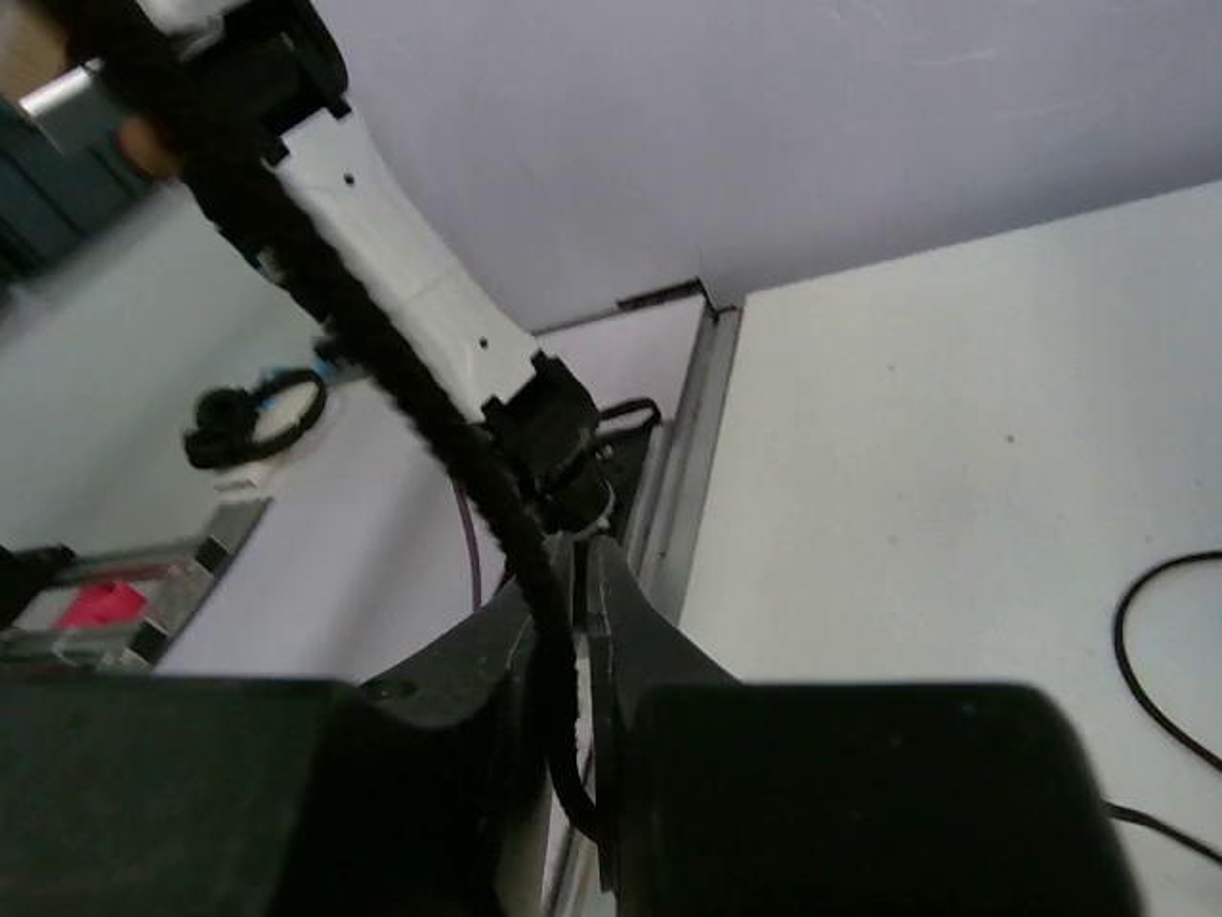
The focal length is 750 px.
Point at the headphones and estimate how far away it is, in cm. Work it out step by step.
Position in the image: (222, 440)
Edges: (183, 439), (325, 402)
Span in pixels = √((325 − 183)² + (439 − 402)²) = 147 px
Actual span ≈ 17.2 cm
Depth = focal length × actual span ÷ span in pixels = 750 × 17.2 ÷ 147 = 87.8 cm
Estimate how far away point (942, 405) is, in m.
0.522
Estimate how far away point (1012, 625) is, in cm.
39.1
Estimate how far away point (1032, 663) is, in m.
0.373
